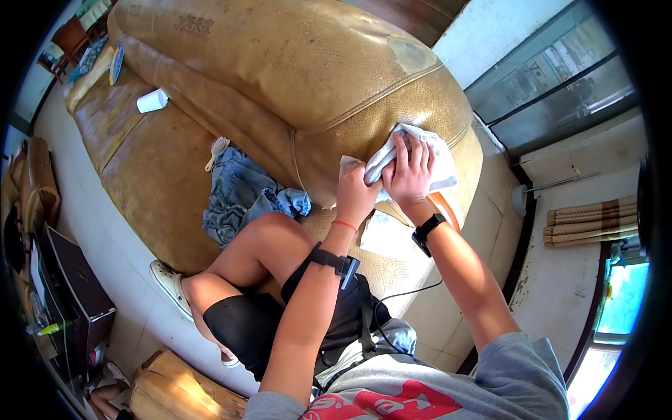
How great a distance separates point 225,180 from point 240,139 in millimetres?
148

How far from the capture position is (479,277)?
0.280 meters

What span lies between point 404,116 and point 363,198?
187 millimetres

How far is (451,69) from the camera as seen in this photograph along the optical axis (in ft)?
3.586

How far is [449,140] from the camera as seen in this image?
40.9 cm

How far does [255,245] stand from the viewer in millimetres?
463

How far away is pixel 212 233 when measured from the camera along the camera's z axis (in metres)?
0.654

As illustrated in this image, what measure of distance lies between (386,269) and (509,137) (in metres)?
1.855

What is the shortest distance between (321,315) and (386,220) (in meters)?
0.341

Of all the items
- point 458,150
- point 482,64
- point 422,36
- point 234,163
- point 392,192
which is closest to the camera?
point 392,192

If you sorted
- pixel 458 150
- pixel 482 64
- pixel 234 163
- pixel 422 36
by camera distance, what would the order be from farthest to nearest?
pixel 422 36 > pixel 482 64 > pixel 234 163 > pixel 458 150

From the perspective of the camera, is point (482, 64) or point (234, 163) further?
point (482, 64)

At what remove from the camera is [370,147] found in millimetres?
418

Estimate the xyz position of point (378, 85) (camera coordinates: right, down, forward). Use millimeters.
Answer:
(96, -234, 358)

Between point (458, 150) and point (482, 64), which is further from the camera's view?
point (482, 64)

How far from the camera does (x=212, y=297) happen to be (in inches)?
17.33

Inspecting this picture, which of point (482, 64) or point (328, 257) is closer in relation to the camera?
point (328, 257)

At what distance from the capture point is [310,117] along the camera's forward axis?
44.4 cm

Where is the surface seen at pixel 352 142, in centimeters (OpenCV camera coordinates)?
(5.0, -13.1, 42.3)

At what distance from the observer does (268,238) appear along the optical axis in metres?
0.452

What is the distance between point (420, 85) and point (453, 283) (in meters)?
0.397

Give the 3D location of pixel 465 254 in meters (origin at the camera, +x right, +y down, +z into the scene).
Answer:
(0.242, 0.083, 0.316)

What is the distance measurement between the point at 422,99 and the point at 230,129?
1.983 feet
